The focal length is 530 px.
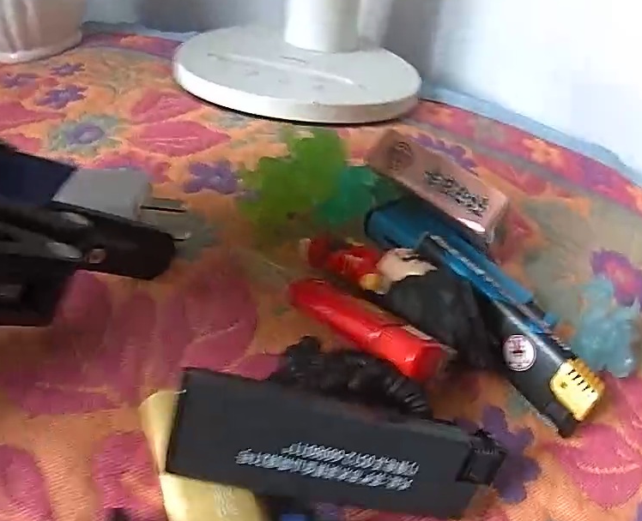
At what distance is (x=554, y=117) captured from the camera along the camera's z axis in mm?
399

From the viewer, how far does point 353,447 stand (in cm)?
11.1

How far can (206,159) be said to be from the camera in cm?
24.2

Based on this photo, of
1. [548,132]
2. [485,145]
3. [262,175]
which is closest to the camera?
[262,175]

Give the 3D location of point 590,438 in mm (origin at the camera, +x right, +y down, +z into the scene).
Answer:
(94, 52, 156)

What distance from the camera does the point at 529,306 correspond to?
18.3 centimetres

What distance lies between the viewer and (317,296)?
0.483ft

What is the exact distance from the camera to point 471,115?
340 mm

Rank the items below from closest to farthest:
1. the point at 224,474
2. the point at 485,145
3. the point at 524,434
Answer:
the point at 224,474 → the point at 524,434 → the point at 485,145

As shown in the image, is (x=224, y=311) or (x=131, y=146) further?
(x=131, y=146)

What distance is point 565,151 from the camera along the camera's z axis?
32.7 cm

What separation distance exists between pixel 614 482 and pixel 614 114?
1.092 feet

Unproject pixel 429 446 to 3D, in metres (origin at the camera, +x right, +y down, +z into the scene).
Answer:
(0.026, 0.041, 0.116)

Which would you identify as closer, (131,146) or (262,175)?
(262,175)

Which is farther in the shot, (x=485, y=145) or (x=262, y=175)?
(x=485, y=145)

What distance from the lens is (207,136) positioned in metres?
0.261

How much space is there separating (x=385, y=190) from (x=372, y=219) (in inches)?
0.51

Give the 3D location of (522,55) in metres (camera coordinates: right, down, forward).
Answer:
(0.165, -0.170, 0.382)

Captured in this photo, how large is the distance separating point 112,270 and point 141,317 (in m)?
0.018

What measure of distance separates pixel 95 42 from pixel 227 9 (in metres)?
0.122

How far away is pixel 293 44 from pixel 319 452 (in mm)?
314

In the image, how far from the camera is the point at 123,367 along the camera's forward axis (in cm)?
14.5

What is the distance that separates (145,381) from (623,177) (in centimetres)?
33.2
